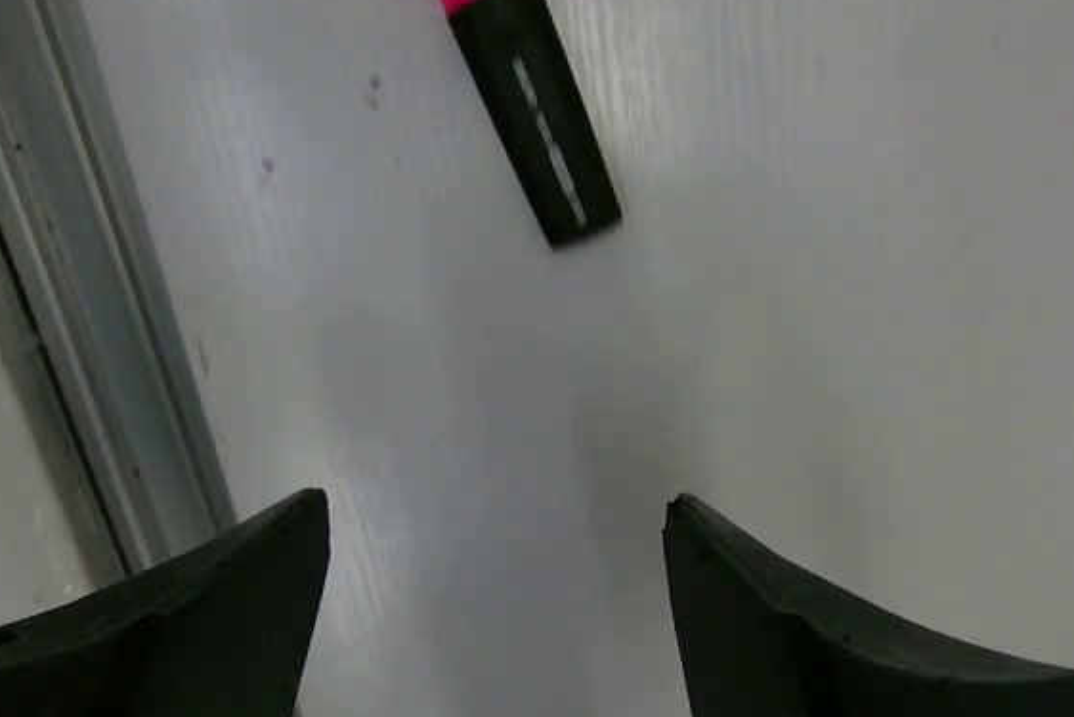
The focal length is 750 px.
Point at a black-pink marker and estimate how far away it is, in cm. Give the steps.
Position in the image: (495, 4)
Edges: (488, 105), (572, 74)
Apparent size = sqrt((572 - 488)^2 + (105 - 74)^2) = 90 px
Real size ≈ 2.5 cm
Depth = focal length * real size / apparent size = 750 * 2.5 / 90 = 20.8 cm
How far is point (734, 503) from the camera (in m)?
0.26
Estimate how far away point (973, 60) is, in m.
0.21
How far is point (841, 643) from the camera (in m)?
0.07
